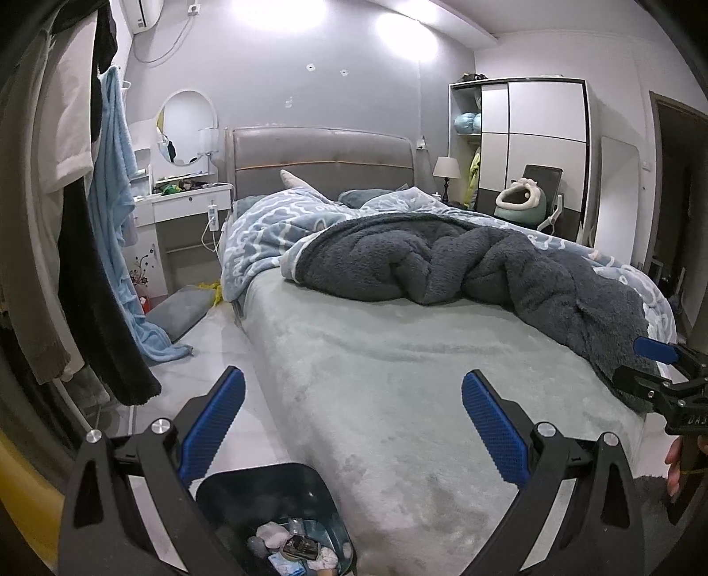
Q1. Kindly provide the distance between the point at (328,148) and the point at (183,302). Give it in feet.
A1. 4.6 feet.

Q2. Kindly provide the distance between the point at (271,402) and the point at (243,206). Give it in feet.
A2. 3.7 feet.

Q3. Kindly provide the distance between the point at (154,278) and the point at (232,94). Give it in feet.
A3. 4.4 feet.

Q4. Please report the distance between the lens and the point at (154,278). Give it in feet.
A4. 4.4 feet.

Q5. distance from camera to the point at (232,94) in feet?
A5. 4.5 feet.

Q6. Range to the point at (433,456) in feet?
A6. 0.8 feet.

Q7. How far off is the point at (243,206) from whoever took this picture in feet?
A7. 4.5 feet.

